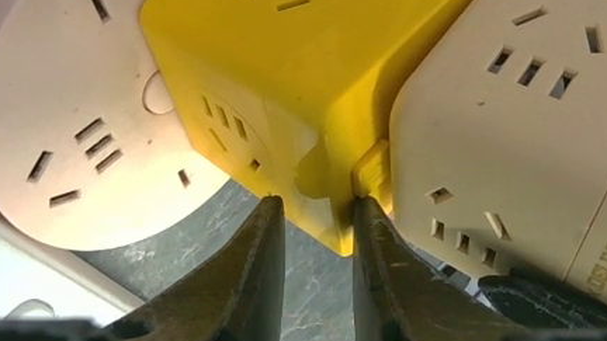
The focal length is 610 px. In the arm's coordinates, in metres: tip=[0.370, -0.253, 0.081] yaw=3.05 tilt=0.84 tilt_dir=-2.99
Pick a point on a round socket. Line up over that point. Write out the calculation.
Round socket: pixel (37, 69)
Spot straight below the gripper: (314, 204)
Offset right in the image: about -0.036 m
Offset up in the image: about 0.037 m
Image right, in the arm's axes = (cos(yaw), sin(yaw)) = (cos(3.05), sin(3.05)) = (-0.996, 0.091)
Image up, in the arm's axes = (-sin(yaw), cos(yaw)) = (-0.091, -0.996)
Move = offset right * image right + offset up * image up = -0.036 * (-0.996, 0.091) + 0.037 * (-0.091, -0.996) = (0.032, -0.040) m
Goal = tip + move = (0.370, -0.253) + (0.032, -0.040) = (0.402, -0.293) m
Length of the move = sqrt(0.032^2 + (-0.040)^2) = 0.051 m
Lined up already (within 0.02 m)? 0.051 >= 0.02, so no
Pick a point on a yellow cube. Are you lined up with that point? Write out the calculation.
Yellow cube: pixel (292, 28)
Spot straight below the gripper: (314, 204)
Offset right in the image: about 0.005 m, ignoring height (the point only appears left of the landing spot because of the viewpoint)
Offset up in the image: about 0.044 m
Image right, in the arm's axes = (cos(yaw), sin(yaw)) = (cos(3.05), sin(3.05)) = (-0.996, 0.091)
Image up, in the arm's axes = (-sin(yaw), cos(yaw)) = (-0.091, -0.996)
Move = offset right * image right + offset up * image up = 0.005 * (-0.996, 0.091) + 0.044 * (-0.091, -0.996) = (-0.009, -0.043) m
Goal = tip + move = (0.370, -0.253) + (-0.009, -0.043) = (0.361, -0.296) m
Length of the move = sqrt((-0.009)^2 + (-0.043)^2) = 0.044 m
Lined up (within 0.02 m)? 0.044 >= 0.02, so no
